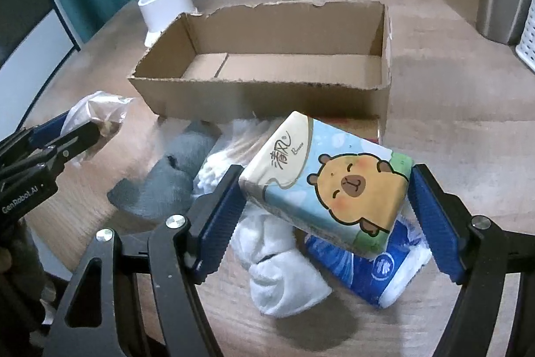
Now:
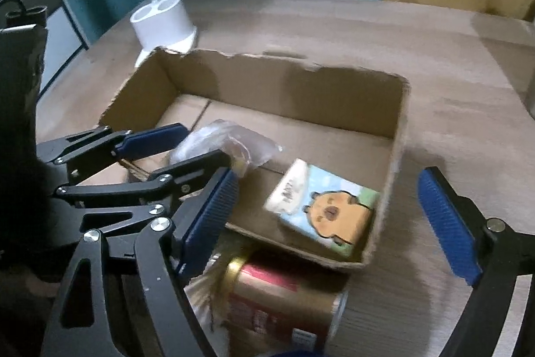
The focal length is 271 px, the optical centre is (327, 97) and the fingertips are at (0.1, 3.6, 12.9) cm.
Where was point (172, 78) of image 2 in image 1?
[193, 39]
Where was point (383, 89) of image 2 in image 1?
[370, 13]
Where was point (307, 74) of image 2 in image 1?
[315, 10]
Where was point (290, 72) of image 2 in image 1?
[301, 12]
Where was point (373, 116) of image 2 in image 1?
[364, 37]
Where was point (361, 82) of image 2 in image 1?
[354, 11]
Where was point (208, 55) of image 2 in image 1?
[233, 9]
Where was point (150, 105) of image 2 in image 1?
[175, 63]
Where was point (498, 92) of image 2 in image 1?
[454, 23]
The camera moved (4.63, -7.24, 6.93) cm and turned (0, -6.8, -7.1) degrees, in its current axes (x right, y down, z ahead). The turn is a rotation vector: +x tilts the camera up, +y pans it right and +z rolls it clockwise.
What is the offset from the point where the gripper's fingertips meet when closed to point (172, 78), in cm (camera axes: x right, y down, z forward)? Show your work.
Match in image 1: (193, 39)
Lens distortion: large, but it mostly cancels out here
With the camera's turn undone = (193, 39) rotated by (0, 6.8, 7.1) degrees = (239, 28)
Shift in x = 239 - 172 = 67 px
Pixels from centre = 239 - 327 = -88 px
Depth = (focal length * move right - pixels from centre * move ahead) / shift = (271 * 4.63 - (-88) * 6.93) / 67 = (1254.73 - (-609.84)) / 67 = 1864.57 / 67 = 27.8 cm
Right of the camera: about -18.0 cm
Down from the camera: about -2.2 cm
Offset = (right, down, depth) - fingertips = (-18.0, -2.2, 27.8) - (0.1, 3.6, 12.9) = (-18.1, -5.8, 14.9) cm
Is that point where the fingertips would close? no
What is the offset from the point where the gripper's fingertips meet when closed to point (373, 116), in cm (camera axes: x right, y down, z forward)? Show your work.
Match in image 1: (364, 37)
Lens distortion: small
With the camera's turn undone = (364, 37) rotated by (0, 6.8, 7.1) degrees = (405, 43)
Shift in y = 43 - 116 = -73 px
Pixels from centre = 43 - 97 = -54 px
Depth = (focal length * move down - pixels from centre * move ahead) / shift = (271 * (-7.24) - (-54) * 6.93) / (-73) = (-1962.04 - (-374.22)) / (-73) = -1587.82 / (-73) = 21.8 cm
Right of the camera = (x - centre x) * depth / focal length = (373 - 327) * 21.8 / 271 = 3.7 cm
Down from the camera = (y - centre y) * depth / focal length = (116 - 97) * 21.8 / 271 = 1.5 cm
Offset = (right, down, depth) - fingertips = (3.7, 1.5, 21.8) - (0.1, 3.6, 12.9) = (3.6, -2.1, 8.9) cm
Is that point where the fingertips would close? no
